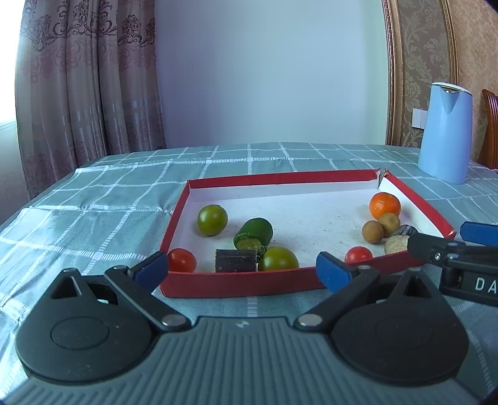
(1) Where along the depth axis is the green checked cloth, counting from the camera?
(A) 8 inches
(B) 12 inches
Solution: (B)
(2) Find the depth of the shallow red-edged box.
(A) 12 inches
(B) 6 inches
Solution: (A)
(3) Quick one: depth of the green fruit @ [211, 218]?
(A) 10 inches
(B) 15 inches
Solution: (A)
